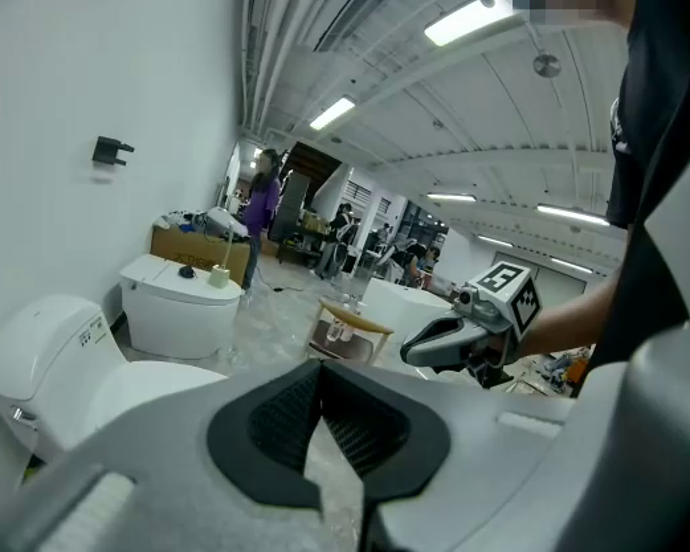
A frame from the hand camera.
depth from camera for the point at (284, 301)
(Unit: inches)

94.9 in

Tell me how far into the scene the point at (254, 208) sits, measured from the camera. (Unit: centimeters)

188.2 cm

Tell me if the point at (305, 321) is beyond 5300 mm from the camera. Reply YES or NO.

NO

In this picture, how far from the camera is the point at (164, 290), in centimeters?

78.0 cm

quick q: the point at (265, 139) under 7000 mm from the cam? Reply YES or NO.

YES

